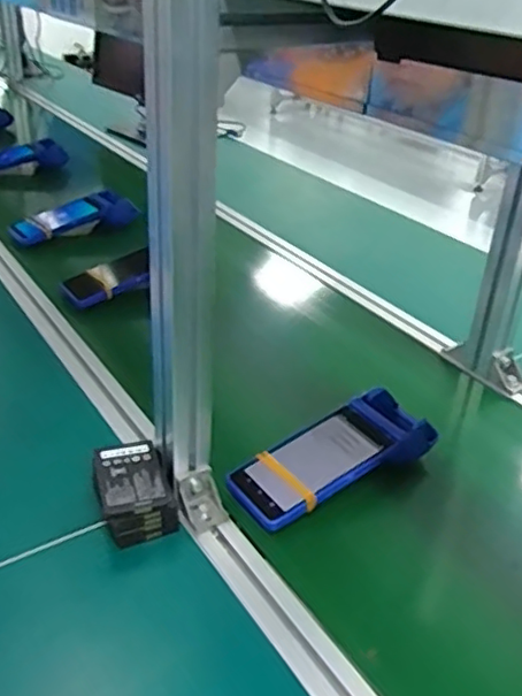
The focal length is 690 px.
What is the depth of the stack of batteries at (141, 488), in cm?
65.3
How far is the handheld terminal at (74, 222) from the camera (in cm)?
124.7
